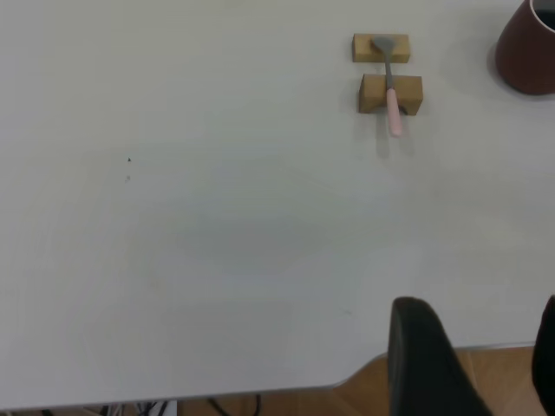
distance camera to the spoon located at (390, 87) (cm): 53.4
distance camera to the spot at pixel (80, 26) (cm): 59.4
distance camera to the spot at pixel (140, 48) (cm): 58.4
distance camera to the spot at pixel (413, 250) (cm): 49.4
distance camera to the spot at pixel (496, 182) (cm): 52.7
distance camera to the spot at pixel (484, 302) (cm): 47.6
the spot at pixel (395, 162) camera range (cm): 53.3
